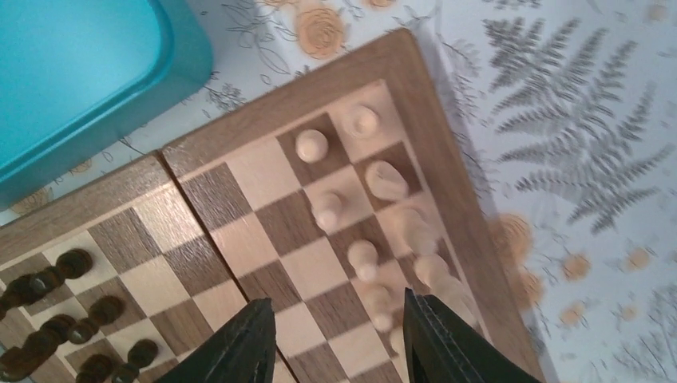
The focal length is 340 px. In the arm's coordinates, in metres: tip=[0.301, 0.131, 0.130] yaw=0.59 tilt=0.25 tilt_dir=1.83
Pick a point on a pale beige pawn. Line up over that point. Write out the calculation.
Pale beige pawn: pixel (362, 254)
Spot straight below the gripper: (334, 219)
Gap right in the image: about 0.014 m
Gap up in the image: about -0.018 m
Image right, in the arm's axes = (cos(yaw), sin(yaw)) = (cos(0.59), sin(0.59)) = (0.831, 0.556)
Image up, in the arm's axes = (-sin(yaw), cos(yaw)) = (-0.556, 0.831)
Move = gap right * image right + gap up * image up = 0.014 * (0.831, 0.556) + (-0.018) * (-0.556, 0.831) = (0.022, -0.007) m
Goal = tip + move = (0.301, 0.131) + (0.022, -0.007) = (0.323, 0.124) m
Length of the move = sqrt(0.022^2 + (-0.007)^2) = 0.023 m
Lined up before moving (within 0.02 m)? 0.023 >= 0.02, so no
